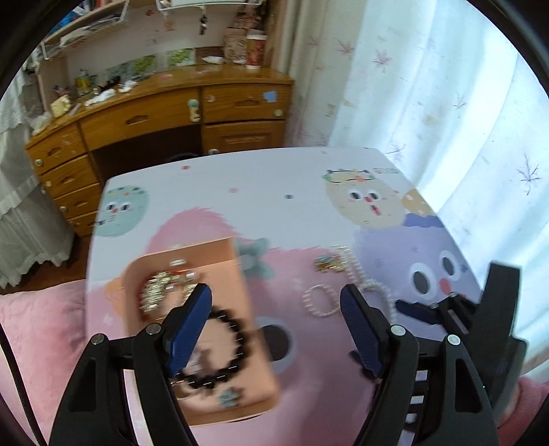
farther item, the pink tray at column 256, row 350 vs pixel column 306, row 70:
Pixel column 306, row 70
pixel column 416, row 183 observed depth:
42cm
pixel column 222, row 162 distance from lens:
37cm
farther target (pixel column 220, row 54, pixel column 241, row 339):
Pixel column 220, row 54
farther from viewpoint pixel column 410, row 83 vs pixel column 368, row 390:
Pixel column 410, row 83
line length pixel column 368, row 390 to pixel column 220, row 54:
134cm
